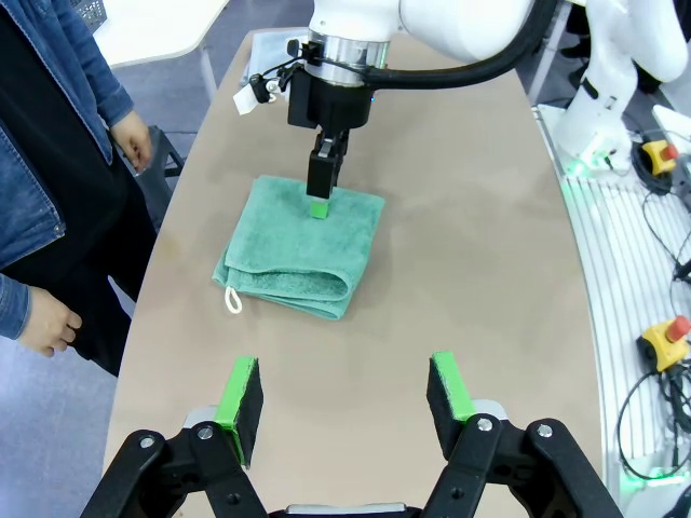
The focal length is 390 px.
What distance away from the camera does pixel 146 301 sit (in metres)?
0.46

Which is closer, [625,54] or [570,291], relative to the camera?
[570,291]

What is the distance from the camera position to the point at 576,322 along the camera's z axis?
0.45 metres

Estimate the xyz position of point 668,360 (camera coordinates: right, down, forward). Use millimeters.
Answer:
(554, 162, 490)

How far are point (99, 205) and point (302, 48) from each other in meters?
0.39

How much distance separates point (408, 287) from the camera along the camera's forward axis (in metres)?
0.47

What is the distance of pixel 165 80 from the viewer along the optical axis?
2.14 m

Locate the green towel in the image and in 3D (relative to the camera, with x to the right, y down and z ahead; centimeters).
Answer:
(302,249), at (-5.2, -2.0, 48.9)

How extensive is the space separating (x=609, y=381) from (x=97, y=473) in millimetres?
1578

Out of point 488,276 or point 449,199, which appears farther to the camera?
point 449,199

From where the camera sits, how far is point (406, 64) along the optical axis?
704 mm

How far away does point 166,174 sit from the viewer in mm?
1583

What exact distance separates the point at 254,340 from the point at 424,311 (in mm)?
204

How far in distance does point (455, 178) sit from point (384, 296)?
0.726 feet

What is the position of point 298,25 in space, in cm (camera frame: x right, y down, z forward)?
(-32.9, -172.5, 243.0)

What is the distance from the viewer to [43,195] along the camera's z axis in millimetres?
392

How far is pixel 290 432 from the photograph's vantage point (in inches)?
15.41

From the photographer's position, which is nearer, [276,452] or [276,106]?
[276,452]
